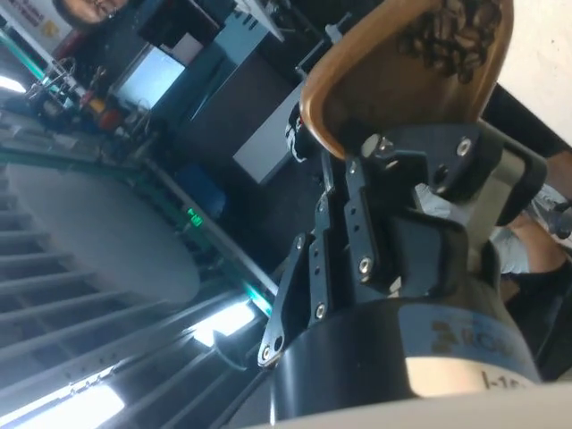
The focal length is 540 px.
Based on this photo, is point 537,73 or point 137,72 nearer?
point 537,73

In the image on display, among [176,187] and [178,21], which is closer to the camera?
[178,21]

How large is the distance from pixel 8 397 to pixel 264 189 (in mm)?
2985

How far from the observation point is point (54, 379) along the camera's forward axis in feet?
7.43

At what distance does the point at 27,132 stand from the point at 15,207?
70.3 centimetres

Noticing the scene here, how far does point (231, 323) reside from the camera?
393.7 centimetres

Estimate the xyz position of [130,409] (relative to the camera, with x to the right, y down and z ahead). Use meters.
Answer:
(-0.748, 0.881, 2.595)

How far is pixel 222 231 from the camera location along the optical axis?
452.6cm

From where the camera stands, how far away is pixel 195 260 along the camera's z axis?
4415 mm

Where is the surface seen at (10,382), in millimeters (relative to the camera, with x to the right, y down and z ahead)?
(-1165, 664, 2298)

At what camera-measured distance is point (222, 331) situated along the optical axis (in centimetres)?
377.2

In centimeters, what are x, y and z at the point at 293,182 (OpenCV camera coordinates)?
(4.8, -35.6, 469.8)

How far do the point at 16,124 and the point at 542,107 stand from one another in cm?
370.8

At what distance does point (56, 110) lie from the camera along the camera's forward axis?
4.07 metres

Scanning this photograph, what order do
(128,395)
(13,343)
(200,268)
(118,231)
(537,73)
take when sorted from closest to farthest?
(537,73) < (13,343) < (128,395) < (118,231) < (200,268)

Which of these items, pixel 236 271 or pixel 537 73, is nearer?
pixel 537 73

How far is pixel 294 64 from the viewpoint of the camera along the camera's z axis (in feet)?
14.94

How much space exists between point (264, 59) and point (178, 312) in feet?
7.24

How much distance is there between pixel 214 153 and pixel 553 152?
12.905ft

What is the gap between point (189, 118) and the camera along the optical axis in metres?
4.68

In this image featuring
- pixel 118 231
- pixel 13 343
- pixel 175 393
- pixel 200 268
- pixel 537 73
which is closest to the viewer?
pixel 537 73

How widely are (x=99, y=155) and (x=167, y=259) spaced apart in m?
1.03

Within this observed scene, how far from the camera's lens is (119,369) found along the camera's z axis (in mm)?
2744
